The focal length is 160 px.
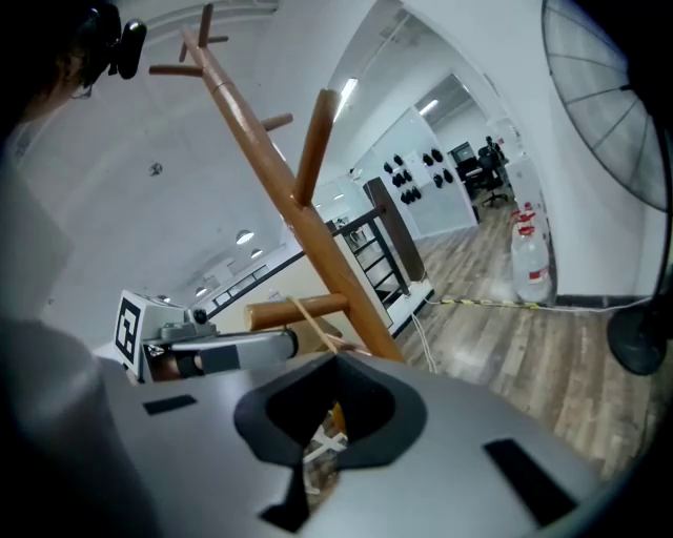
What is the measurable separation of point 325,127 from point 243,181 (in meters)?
4.446

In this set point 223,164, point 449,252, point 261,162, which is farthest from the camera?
point 223,164

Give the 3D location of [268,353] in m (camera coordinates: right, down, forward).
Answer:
(-0.056, 0.066, 0.113)

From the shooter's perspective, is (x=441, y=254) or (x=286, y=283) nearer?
(x=286, y=283)

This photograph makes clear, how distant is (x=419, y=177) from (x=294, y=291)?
3115 mm

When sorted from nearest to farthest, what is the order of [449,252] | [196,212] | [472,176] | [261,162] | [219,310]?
[261,162], [219,310], [449,252], [196,212], [472,176]

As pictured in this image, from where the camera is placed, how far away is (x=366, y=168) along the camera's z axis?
136.73 inches

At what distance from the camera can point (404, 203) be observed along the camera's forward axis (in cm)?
325.5

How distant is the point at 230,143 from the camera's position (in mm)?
2129

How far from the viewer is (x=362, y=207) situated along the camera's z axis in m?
4.155

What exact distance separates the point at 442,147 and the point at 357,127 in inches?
72.53

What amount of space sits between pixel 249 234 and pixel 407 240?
3.838 metres

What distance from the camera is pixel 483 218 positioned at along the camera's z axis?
227.2 centimetres

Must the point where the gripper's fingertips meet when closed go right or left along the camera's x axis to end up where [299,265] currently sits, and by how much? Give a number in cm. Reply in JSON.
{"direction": "left", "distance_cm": 26.0}

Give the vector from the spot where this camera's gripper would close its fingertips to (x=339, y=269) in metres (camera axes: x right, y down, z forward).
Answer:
(0.008, -0.055, 0.045)

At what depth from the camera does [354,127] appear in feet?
8.892

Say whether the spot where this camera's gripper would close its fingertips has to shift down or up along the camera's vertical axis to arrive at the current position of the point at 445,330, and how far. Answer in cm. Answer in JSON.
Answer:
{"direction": "down", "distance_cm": 40.1}

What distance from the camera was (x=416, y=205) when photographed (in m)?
3.032

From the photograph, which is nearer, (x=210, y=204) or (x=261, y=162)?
(x=261, y=162)

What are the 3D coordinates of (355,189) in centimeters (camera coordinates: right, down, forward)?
(48.8, -227.8, 412.0)

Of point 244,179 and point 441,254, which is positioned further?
point 244,179

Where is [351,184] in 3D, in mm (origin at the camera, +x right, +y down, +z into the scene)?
(369, -2415, 4072)

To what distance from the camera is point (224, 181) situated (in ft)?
9.309

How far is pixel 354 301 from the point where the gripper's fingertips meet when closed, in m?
0.059

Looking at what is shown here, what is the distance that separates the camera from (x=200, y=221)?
10.674 ft

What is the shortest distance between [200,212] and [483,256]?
214.48 inches

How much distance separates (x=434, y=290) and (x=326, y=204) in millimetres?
3510
